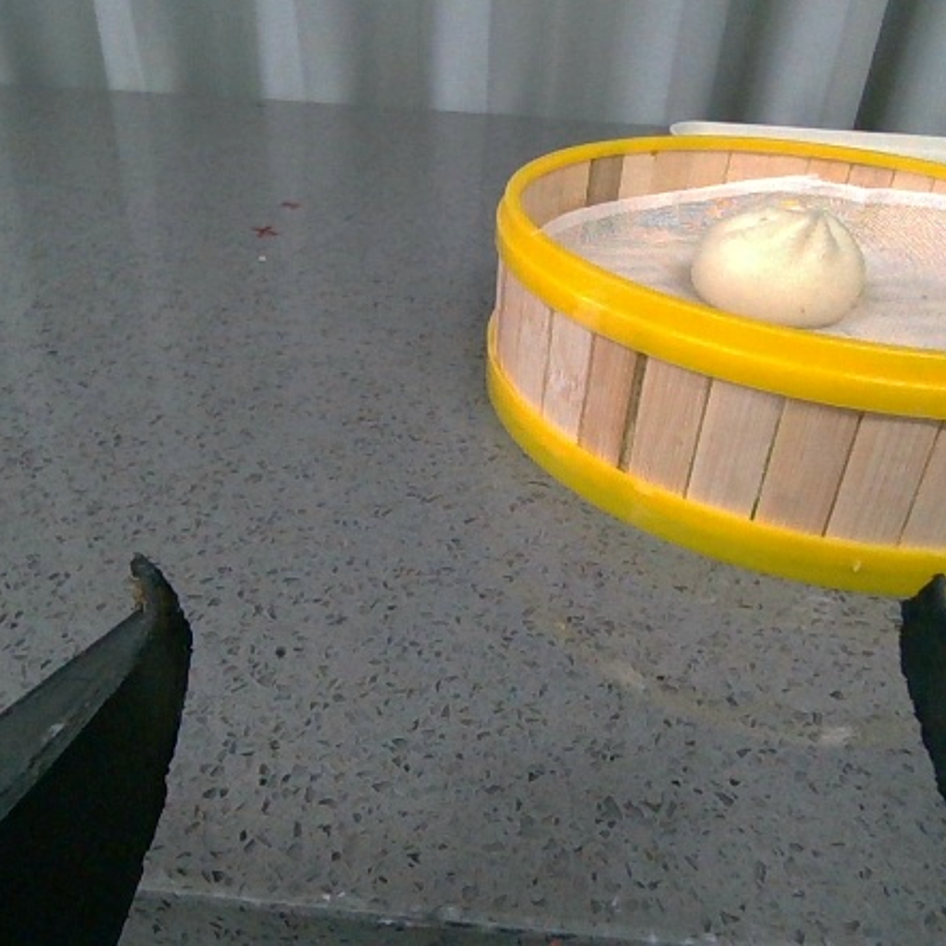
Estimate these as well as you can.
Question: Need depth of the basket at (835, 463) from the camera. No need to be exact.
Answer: 21 centimetres

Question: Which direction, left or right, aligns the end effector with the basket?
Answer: right

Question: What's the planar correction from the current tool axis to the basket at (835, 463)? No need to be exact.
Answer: right by 8 centimetres and down by 4 centimetres

